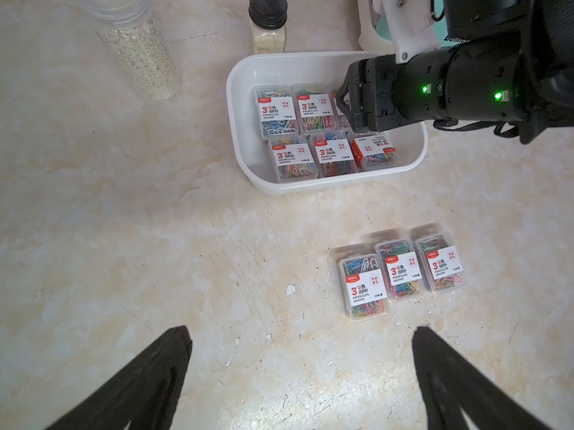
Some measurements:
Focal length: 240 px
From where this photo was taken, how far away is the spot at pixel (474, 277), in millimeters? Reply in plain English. In this image, the depth of the spot at pixel (474, 277) is roughly 332 millimeters.
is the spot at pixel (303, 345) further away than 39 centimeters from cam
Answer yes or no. no
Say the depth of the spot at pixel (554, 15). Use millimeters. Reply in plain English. The spot at pixel (554, 15) has a depth from the camera of 121 millimeters.
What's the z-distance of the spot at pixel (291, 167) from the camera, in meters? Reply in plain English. Seen from the camera, the spot at pixel (291, 167) lies at a depth of 0.287 meters.
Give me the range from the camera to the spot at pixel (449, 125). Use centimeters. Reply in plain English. Along the camera's viewing axis, the spot at pixel (449, 125) is 21.1 centimeters out.
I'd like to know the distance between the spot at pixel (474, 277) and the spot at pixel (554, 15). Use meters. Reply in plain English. The real-world distance between the spot at pixel (474, 277) and the spot at pixel (554, 15) is approximately 0.304 meters.
